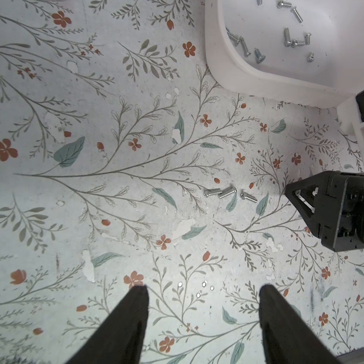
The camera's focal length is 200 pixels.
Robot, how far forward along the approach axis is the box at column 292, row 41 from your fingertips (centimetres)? 27.4 centimetres
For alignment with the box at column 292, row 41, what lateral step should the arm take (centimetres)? right 11.9 centimetres
